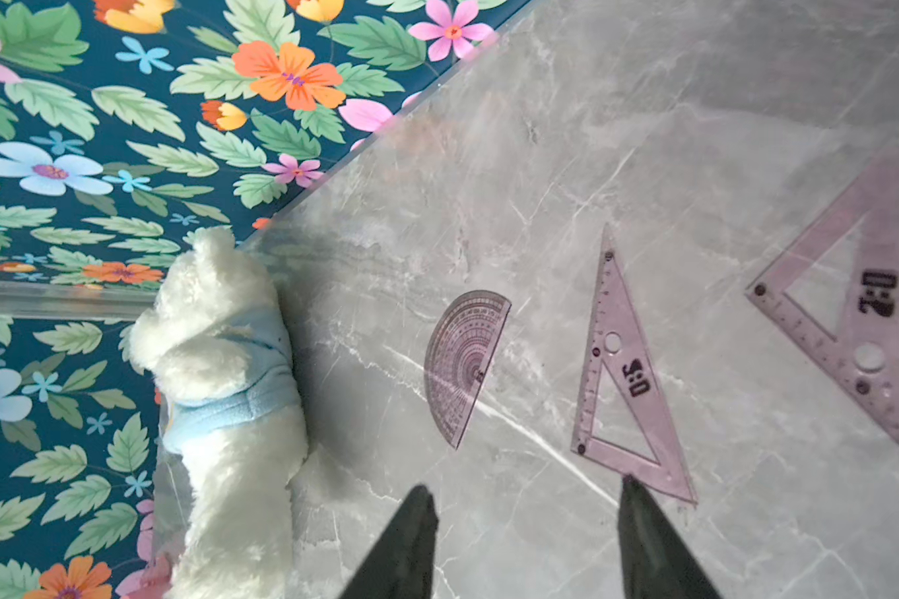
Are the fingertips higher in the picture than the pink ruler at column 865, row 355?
no
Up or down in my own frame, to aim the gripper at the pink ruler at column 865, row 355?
down
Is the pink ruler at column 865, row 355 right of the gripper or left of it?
right
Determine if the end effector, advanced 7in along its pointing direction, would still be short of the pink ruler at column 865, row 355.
no
